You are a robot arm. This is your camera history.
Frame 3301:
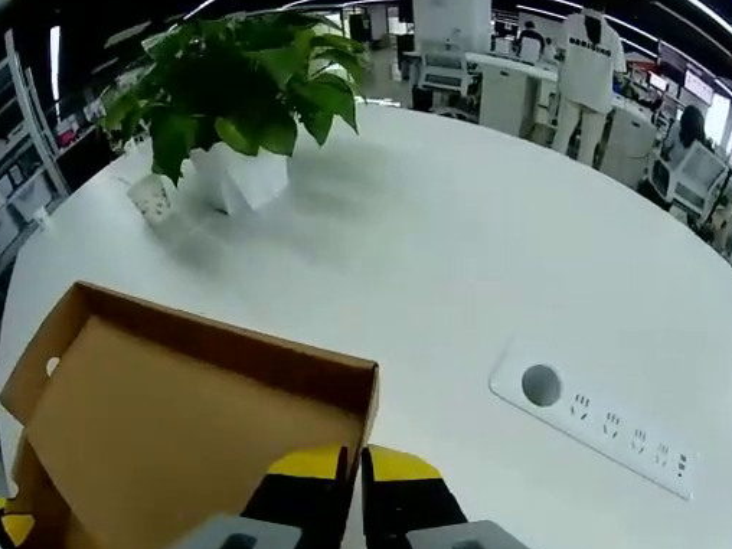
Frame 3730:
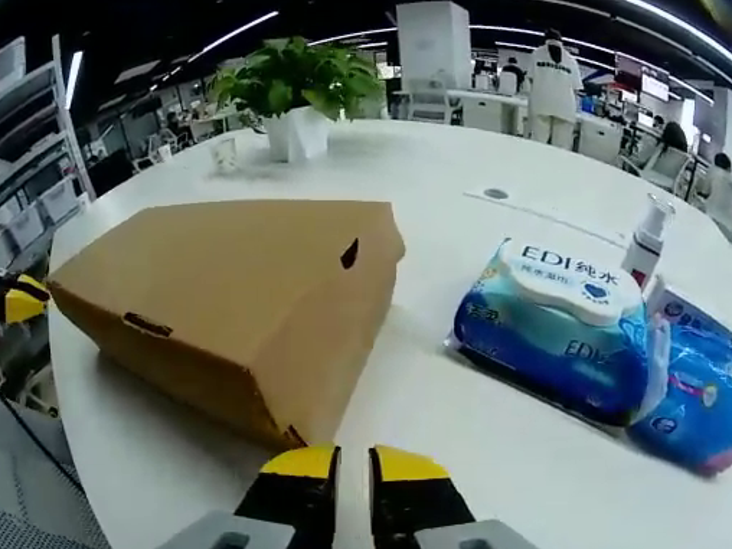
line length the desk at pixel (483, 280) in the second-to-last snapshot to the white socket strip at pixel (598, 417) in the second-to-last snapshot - 18.9cm
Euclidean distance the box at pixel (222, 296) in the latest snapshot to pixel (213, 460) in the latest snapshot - 12.1cm
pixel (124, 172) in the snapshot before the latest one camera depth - 77.4cm
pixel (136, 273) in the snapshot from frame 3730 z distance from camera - 14.7cm
